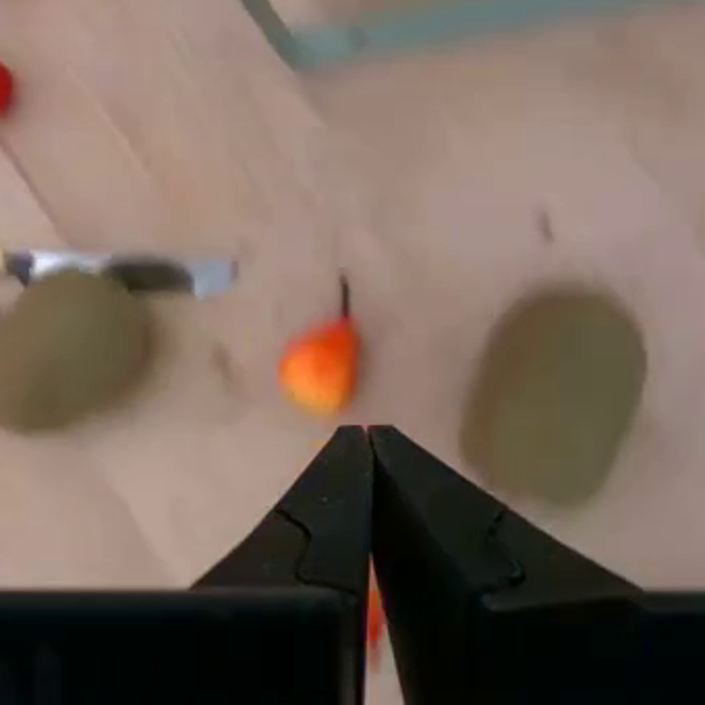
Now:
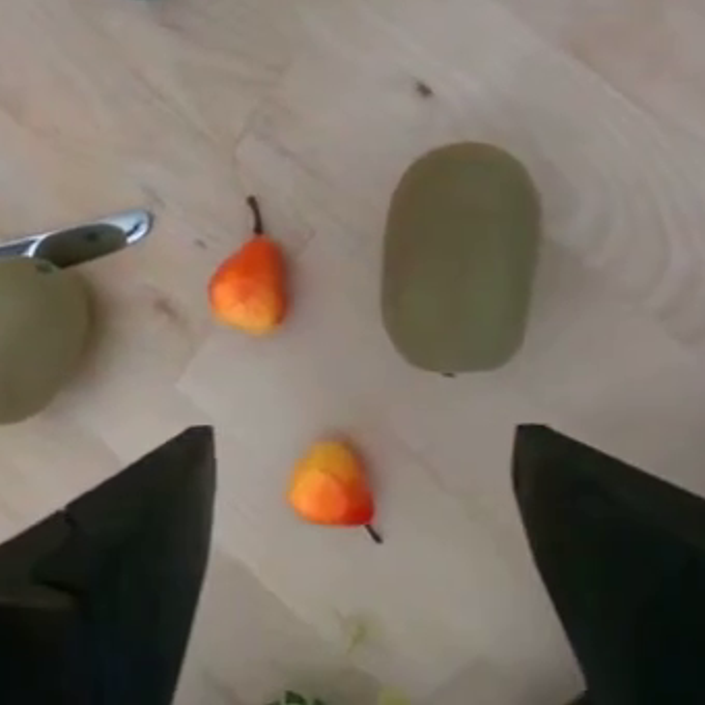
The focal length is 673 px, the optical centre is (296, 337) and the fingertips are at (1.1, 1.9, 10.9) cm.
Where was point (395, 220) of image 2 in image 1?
[497, 345]
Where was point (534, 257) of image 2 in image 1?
[633, 412]
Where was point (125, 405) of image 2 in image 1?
[149, 447]
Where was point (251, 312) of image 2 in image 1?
[321, 390]
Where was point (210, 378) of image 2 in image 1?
[250, 444]
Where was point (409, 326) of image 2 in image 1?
[495, 445]
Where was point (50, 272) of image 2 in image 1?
[118, 294]
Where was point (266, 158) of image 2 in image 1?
[370, 245]
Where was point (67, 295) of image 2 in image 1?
[128, 323]
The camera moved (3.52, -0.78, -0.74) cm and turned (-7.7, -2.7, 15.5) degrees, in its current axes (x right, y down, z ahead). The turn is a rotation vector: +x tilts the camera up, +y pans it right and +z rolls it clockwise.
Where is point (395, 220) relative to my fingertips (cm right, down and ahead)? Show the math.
Same point in image 1: (497, 345)
Lens distortion: small
Without the rotation = (497, 345) rotated by (7.7, 2.7, -15.5) degrees = (517, 194)
Shift in x = 517 − 395 = 122 px
Pixels from centre = 517 − 296 = 221 px
Depth = (focal length × move right − pixels from centre × move ahead) / shift = (673 × 3.52 − 221 × (-0.74)) / 122 = (2368.96 − (-163.54)) / 122 = 2532.5 / 122 = 20.8 cm
Right of the camera = (x − centre x) × depth / focal length = (395 − 296) × 20.8 / 673 = 3.1 cm
Down from the camera = (y − centre y) × depth / focal length = (220 − 337) × 20.8 / 673 = -3.6 cm
From the fingertips = (right, down, depth) − fingertips = (3.1, -3.6, 20.8) − (1.1, 1.9, 10.9) = (2.0, -5.5, 9.9) cm
Would the fingertips close on that exact spot? no
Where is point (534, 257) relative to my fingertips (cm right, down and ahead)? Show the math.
Same point in image 1: (633, 412)
Lens distortion: small
Without the rotation = (633, 412) rotated by (7.7, 2.7, -15.5) degrees = (670, 223)
Shift in x = 670 − 534 = 136 px
Pixels from centre = 670 − 296 = 374 px
Depth = (focal length × move right − pixels from centre × move ahead) / shift = (673 × 3.52 − 374 × (-0.74)) / 136 = (2368.96 − (-276.76)) / 136 = 2645.72 / 136 = 19.5 cm
Right of the camera = (x − centre x) × depth / focal length = (534 − 296) × 19.5 / 673 = 6.9 cm
Down from the camera = (y − centre y) × depth / focal length = (257 − 337) × 19.5 / 673 = -2.3 cm
From the fingertips = (right, down, depth) − fingertips = (6.9, -2.3, 19.5) − (1.1, 1.9, 10.9) = (5.8, -4.2, 8.6) cm
Would the fingertips close on that exact spot? no
